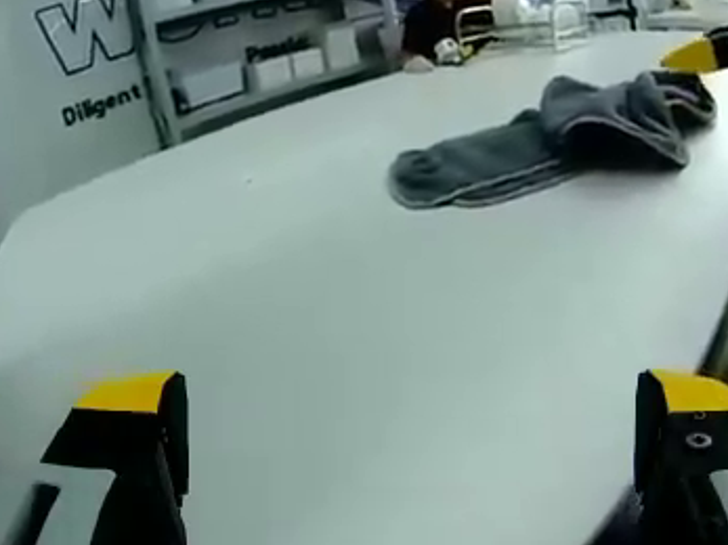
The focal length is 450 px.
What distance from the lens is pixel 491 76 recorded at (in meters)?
0.989

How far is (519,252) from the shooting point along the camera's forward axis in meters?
0.319

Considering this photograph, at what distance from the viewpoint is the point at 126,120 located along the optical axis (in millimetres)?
2356

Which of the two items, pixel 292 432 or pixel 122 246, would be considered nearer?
pixel 292 432

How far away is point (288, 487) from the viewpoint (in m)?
0.194

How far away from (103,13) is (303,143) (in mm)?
2325

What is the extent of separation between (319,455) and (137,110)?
2777 mm

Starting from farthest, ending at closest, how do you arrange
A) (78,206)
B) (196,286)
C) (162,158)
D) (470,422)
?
(162,158)
(78,206)
(196,286)
(470,422)

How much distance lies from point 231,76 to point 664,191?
252.5 centimetres

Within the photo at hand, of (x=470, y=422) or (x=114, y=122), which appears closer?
(x=470, y=422)

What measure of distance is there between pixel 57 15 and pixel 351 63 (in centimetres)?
198.2

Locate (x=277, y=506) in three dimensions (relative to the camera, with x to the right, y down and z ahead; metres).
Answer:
(-0.042, 0.111, 0.185)

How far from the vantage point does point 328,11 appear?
2.858 meters

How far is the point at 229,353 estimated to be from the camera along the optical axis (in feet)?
0.966

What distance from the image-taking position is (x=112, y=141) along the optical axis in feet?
7.695

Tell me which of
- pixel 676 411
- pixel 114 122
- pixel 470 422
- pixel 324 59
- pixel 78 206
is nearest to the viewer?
pixel 676 411

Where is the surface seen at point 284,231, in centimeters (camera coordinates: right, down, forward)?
(-8.2, -4.0, 44.8)

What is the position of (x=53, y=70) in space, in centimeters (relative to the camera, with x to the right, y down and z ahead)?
(-189.9, -106.0, 196.4)

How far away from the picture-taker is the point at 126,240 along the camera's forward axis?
532 mm

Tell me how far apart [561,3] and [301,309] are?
1.391 metres

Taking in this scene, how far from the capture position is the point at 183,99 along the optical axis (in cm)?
225.6

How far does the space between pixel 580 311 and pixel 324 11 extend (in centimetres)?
326.0

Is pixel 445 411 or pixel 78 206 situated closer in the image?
pixel 445 411
